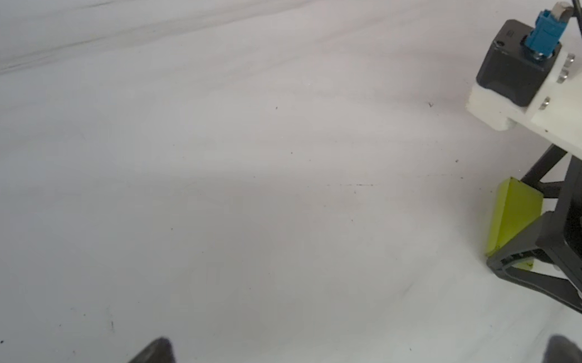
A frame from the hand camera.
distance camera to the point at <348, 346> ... 9.1 inches
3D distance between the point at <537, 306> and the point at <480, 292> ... 1.7 inches
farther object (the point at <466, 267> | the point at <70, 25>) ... the point at <70, 25>
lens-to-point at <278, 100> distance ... 11.6 inches
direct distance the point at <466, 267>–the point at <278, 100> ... 7.1 inches
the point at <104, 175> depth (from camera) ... 10.4 inches
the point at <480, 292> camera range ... 9.7 inches
